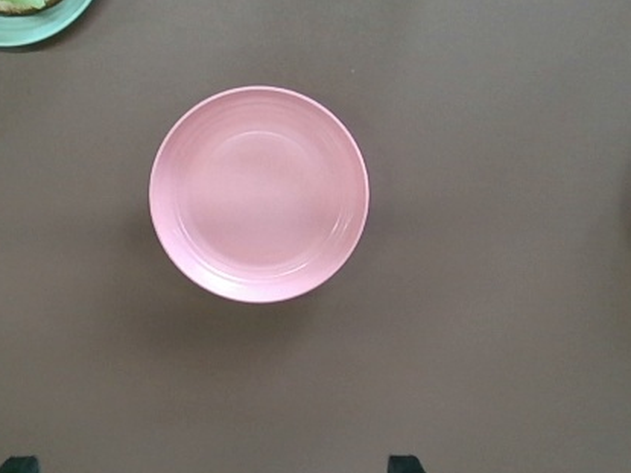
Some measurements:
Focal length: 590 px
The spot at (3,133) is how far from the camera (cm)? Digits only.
52.0
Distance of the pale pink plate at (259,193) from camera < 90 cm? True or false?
True.
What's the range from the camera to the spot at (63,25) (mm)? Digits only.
486
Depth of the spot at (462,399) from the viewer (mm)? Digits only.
624
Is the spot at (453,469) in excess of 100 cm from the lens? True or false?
False.
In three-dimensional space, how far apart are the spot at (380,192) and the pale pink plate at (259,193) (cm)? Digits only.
11.5
